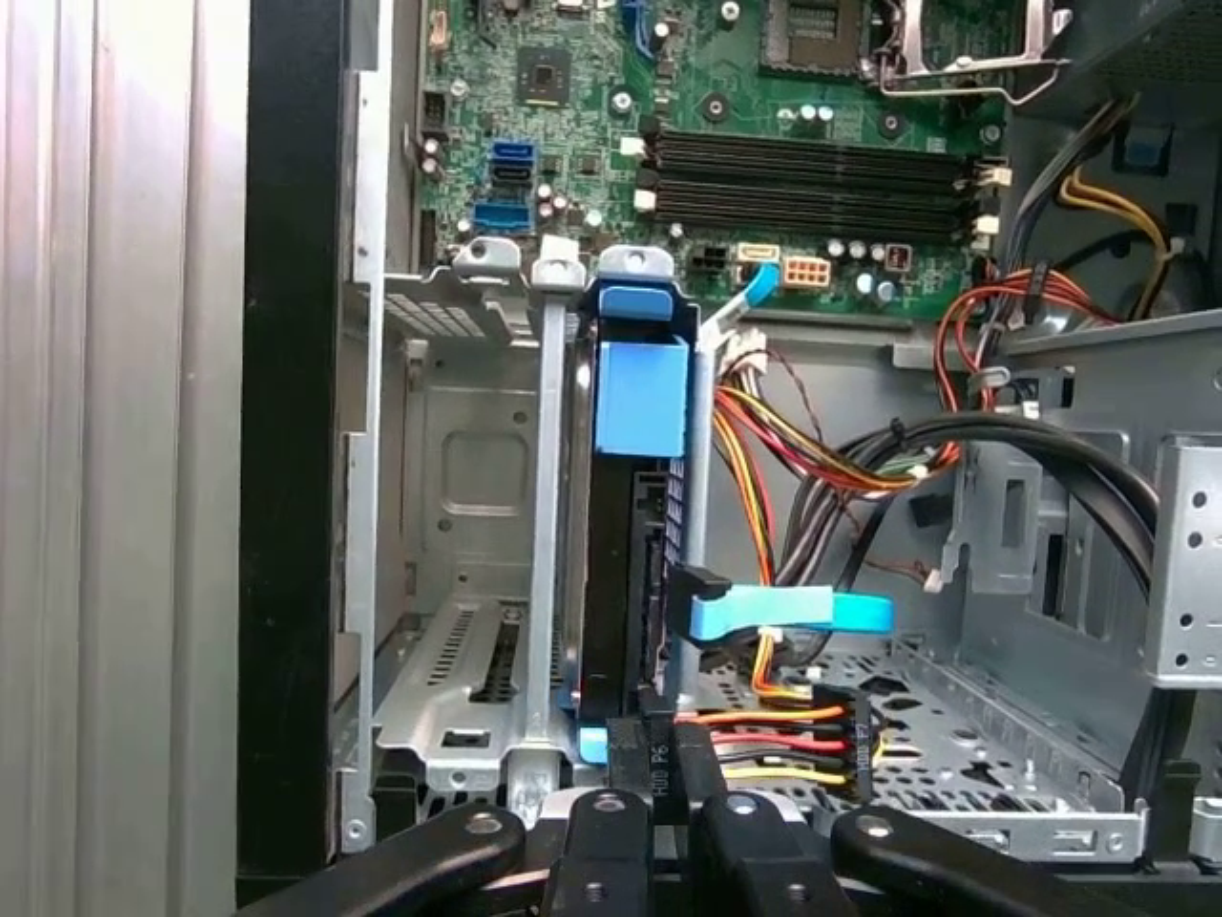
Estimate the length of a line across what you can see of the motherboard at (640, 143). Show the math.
Actual span ≈ 23.8 cm
Edges: (420, 130), (995, 165)
Span in the image = √((995 - 420)² + (165 - 130)²) = 576 px
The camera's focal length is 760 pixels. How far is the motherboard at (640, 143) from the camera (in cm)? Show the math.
Depth = focal length · actual span / span in the image = 760 · 23.8 / 576 = 31.4 cm
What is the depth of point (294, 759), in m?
0.163
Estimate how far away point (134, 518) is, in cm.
32.8
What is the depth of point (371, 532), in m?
0.169
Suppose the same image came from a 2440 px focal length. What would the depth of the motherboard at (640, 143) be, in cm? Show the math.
Depth = focal length · actual span / span in the image = 2440 · 23.8 / 576 = 100.8 cm
